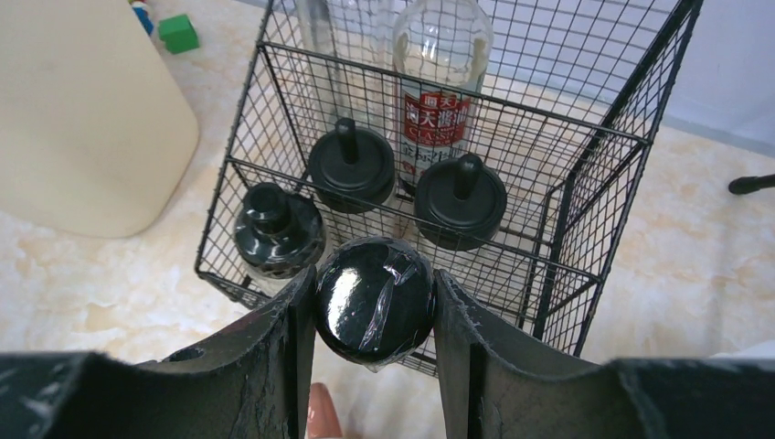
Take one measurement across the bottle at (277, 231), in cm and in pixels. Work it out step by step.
True size ≈ 5.5 cm
Edge pixels: (241, 255), (314, 207)
Size in pixels = √((314 − 241)² + (255 − 207)²) = 87 px
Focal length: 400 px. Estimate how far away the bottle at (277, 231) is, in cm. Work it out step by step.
Depth = focal length × true size / size in pixels = 400 × 5.5 / 87 = 25.3 cm
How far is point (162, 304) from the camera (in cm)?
38.8
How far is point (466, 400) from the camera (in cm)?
8.7
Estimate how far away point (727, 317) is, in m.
0.365
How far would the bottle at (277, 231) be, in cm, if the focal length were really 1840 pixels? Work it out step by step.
Depth = focal length × true size / size in pixels = 1840 × 5.5 / 87 = 116.3 cm
